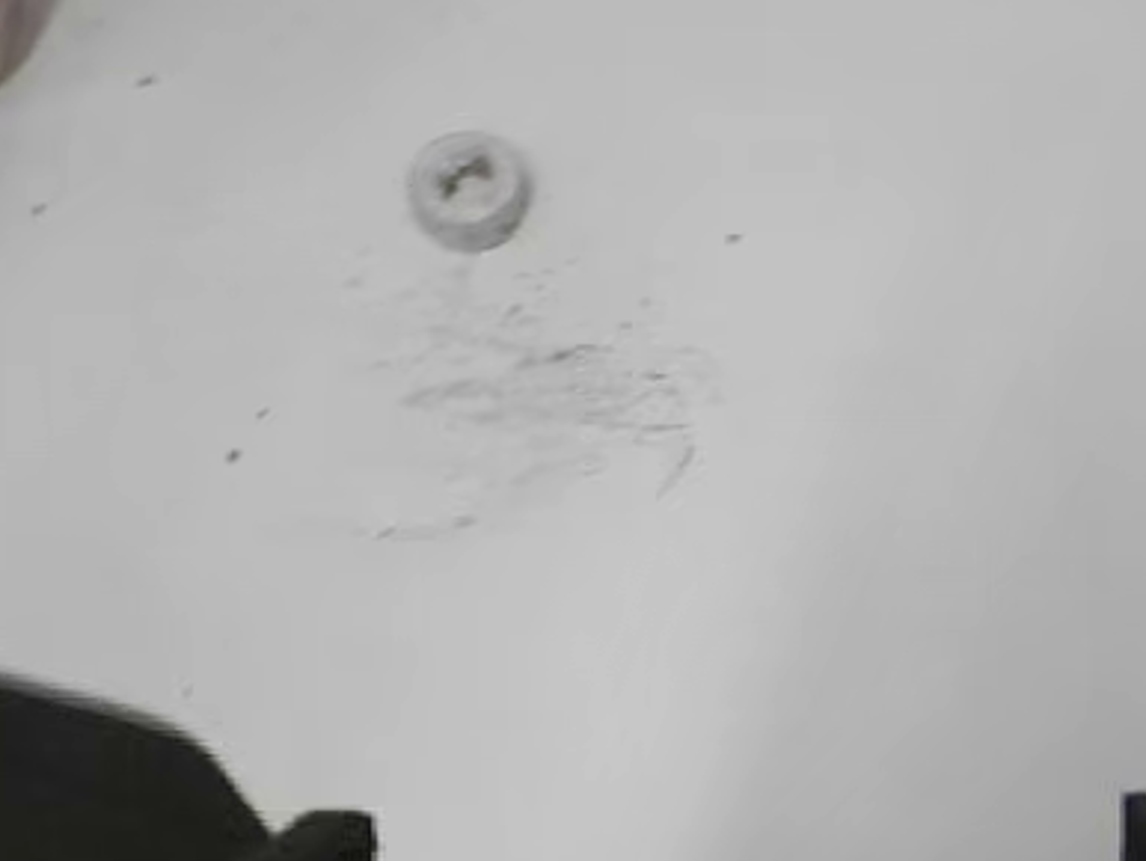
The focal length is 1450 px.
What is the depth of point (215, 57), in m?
0.402
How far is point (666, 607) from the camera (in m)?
0.350
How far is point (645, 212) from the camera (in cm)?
39.0
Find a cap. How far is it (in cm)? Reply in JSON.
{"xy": [464, 191], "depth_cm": 37.9}
